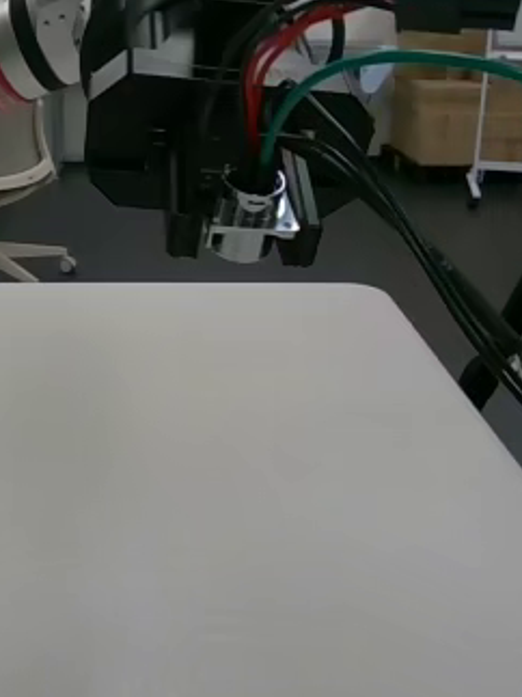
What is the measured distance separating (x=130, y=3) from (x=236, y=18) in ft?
0.23

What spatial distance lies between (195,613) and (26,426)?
300 millimetres

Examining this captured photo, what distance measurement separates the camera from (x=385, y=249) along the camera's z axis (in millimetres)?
3979

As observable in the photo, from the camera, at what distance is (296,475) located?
75.8 cm

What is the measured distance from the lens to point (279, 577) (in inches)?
24.83

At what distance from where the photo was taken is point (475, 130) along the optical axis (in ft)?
15.98

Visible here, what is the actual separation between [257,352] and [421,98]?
417.9cm

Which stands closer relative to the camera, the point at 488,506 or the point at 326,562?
the point at 326,562

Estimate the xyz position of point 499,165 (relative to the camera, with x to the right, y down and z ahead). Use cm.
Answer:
(134.3, -104.8, 490.5)

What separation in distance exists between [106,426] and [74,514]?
0.479 ft

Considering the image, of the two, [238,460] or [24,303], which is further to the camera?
[24,303]

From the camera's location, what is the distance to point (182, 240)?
1.153ft

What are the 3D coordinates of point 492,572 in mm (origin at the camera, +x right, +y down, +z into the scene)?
(165, 160, 656)

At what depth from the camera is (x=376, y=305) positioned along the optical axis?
1.16 meters

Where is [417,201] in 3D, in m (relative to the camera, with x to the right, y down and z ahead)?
(0.871, -0.832, 4.840)

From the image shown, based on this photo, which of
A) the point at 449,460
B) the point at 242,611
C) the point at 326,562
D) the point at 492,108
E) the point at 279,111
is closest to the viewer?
the point at 279,111

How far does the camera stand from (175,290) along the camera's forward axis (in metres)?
1.18

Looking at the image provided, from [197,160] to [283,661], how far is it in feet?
1.14

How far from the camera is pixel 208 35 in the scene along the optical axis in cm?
34.7

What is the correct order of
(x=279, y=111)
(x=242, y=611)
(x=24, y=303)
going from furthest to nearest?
(x=24, y=303)
(x=242, y=611)
(x=279, y=111)

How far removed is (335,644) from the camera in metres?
0.57

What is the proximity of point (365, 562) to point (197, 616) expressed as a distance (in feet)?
0.45

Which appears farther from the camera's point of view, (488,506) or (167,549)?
(488,506)
